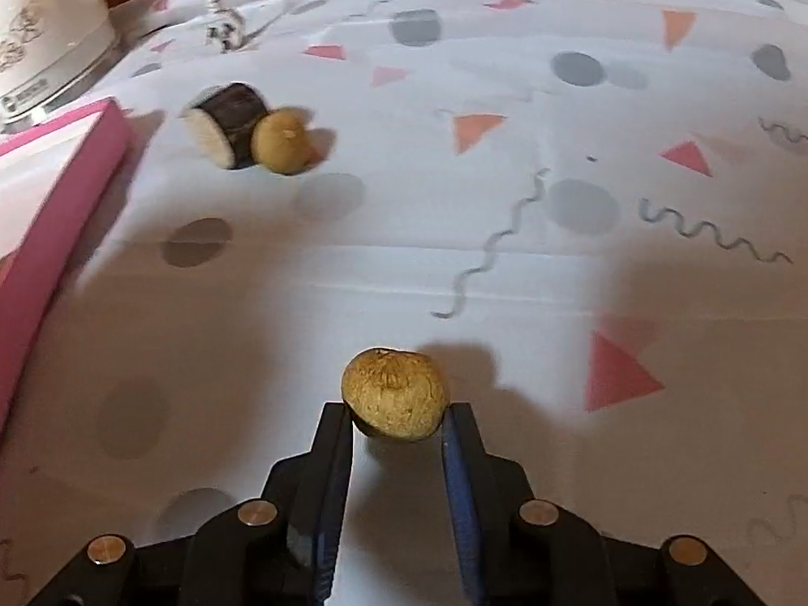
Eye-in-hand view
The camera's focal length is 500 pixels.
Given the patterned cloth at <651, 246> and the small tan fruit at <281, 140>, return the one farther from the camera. small tan fruit
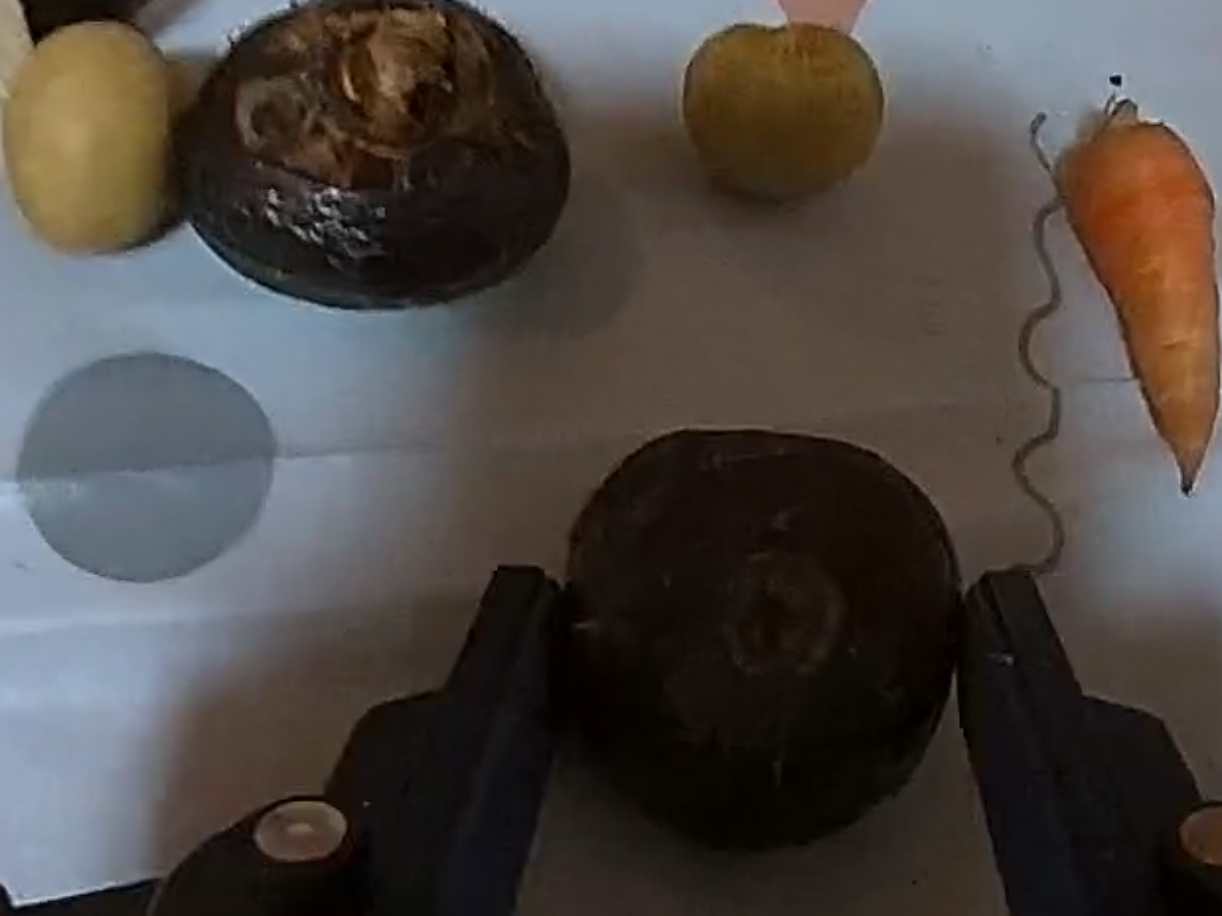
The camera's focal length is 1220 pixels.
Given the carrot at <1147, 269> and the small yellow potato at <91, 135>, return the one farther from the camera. carrot
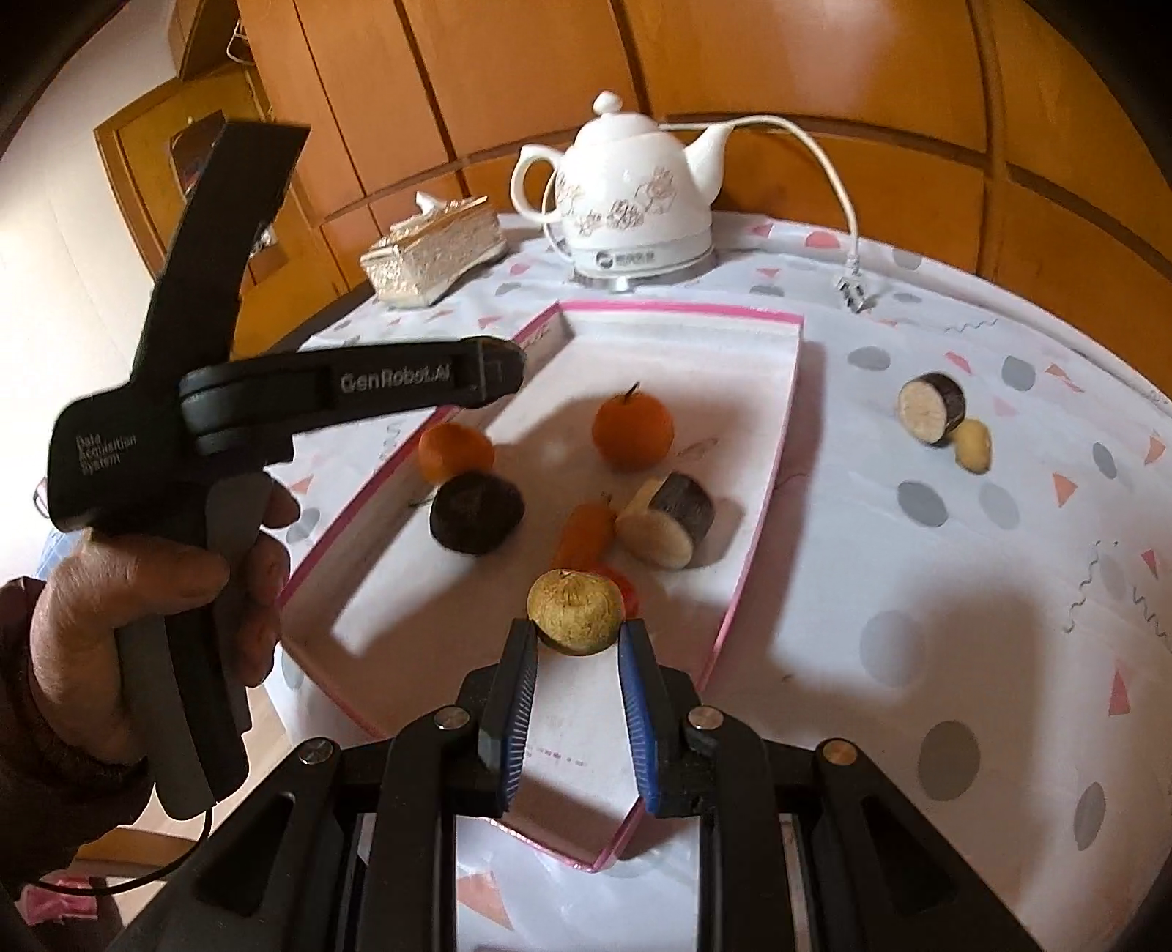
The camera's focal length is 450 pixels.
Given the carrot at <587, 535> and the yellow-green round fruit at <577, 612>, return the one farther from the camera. carrot
